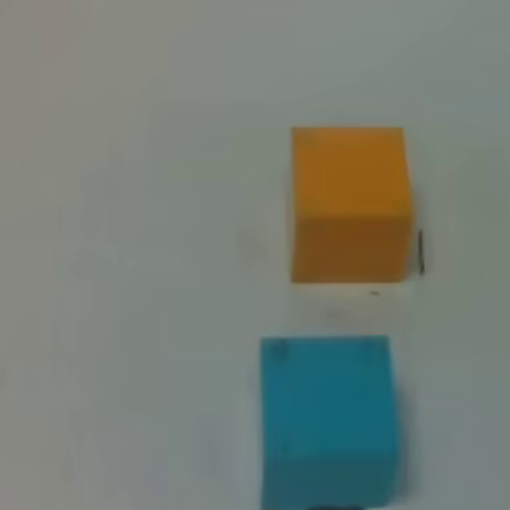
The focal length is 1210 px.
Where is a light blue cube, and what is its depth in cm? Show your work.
Location: (329, 419)
Edges: (262, 425), (402, 422)
Span in pixels = √((402 - 262)² + (425 - 422)²) = 140 px
Physical span ≈ 4.2 cm
Distance = focal length × physical span / span in pixels = 1210 × 4.2 / 140 = 36.3 cm
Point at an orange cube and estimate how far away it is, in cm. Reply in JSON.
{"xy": [347, 200], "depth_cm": 41.0}
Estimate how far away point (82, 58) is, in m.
0.497
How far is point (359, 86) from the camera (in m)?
0.507
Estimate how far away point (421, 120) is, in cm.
49.9
